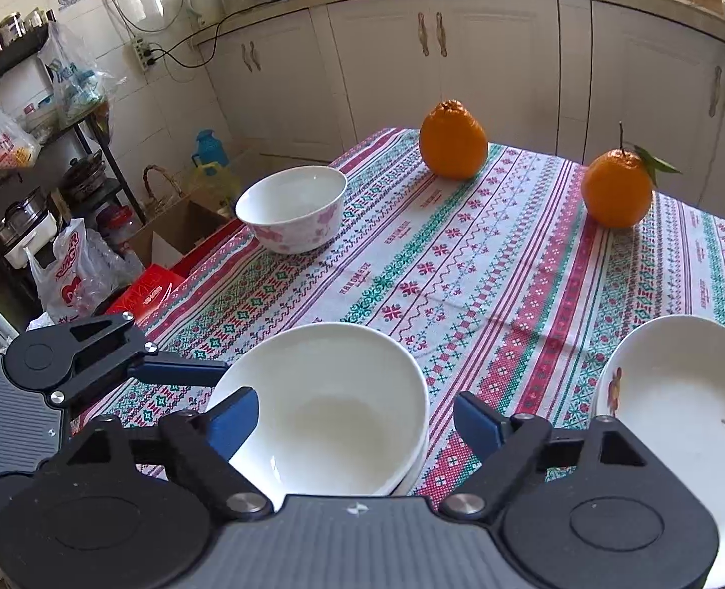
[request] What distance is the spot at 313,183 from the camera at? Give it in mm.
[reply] 383 millimeters, roughly.
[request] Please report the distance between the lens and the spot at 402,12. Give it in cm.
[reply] About 86.8 centimeters from the camera.
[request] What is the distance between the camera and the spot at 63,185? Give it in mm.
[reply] Looks like 1066 millimeters.
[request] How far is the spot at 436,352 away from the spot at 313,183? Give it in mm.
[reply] Best guess: 227 millimeters.
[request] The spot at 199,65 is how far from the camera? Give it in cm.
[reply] Close to 144.5 centimeters.
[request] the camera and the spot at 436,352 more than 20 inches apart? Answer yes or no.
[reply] No.
